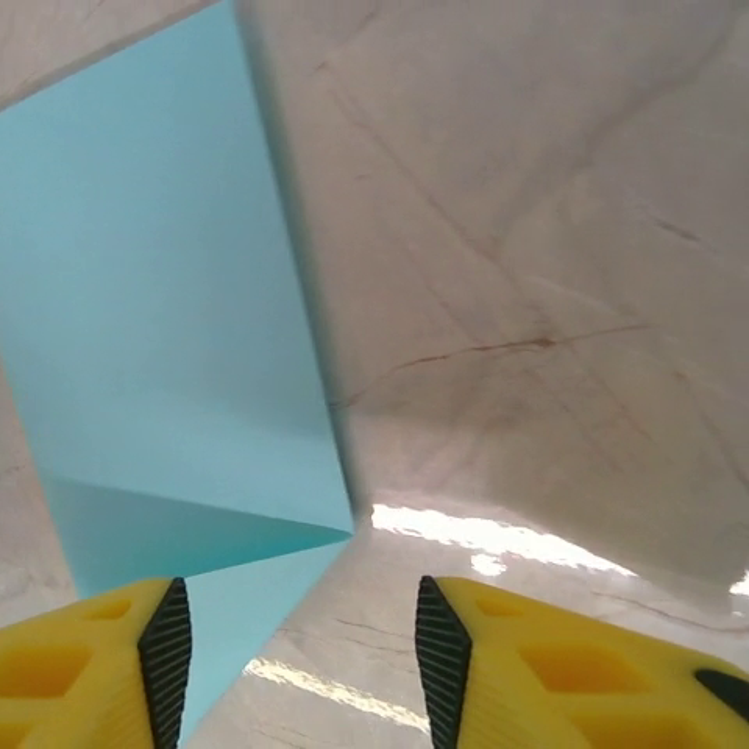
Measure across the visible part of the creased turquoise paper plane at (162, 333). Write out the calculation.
Real size ≈ 13.5 cm
Opposite edges: (81, 71), (260, 645)
Apparent size = √((260 − 81)² + (645 − 71)²) = 601 px
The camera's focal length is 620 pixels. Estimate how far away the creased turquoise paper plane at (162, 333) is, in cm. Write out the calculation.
Distance = focal length × real size ÷ apparent size = 620 × 13.5 ÷ 601 = 13.9 cm
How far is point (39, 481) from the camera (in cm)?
17.5
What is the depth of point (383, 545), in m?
0.122
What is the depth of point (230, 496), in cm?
13.9
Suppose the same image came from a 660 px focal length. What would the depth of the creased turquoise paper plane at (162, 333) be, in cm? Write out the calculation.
Distance = focal length × real size ÷ apparent size = 660 × 13.5 ÷ 601 = 14.8 cm
